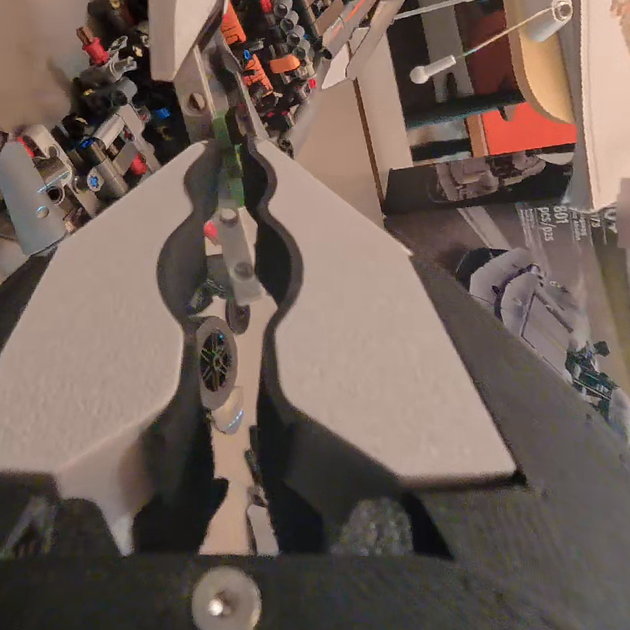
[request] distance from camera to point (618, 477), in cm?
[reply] It's roughly 7.4 centimetres from the lens.
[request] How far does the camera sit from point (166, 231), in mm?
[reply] Close to 95 millimetres.
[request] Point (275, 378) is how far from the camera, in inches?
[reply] Somewhere near 3.1 inches.
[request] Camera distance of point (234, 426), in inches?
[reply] The camera is 12.5 inches from point (234, 426).
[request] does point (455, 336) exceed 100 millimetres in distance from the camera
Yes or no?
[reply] no
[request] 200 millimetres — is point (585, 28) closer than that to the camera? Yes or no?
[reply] no
